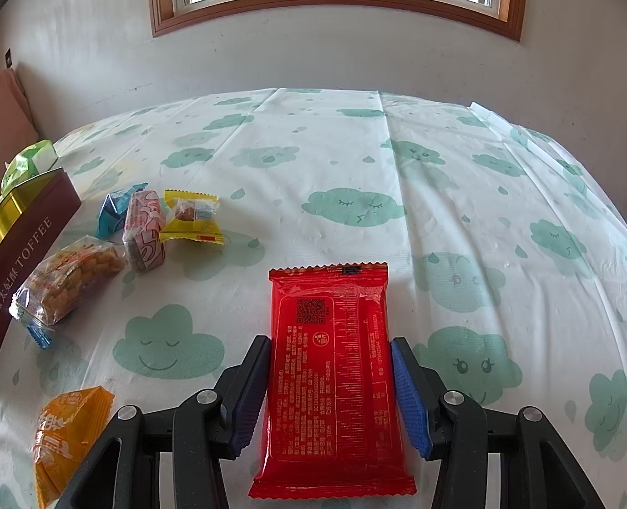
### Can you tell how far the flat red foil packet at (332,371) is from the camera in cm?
10.2 centimeters

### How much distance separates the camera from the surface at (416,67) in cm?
84.3 centimeters

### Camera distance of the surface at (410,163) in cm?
24.1 centimeters

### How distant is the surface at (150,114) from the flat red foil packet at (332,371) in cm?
57.0 centimeters

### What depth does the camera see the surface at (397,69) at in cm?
86.8 centimeters

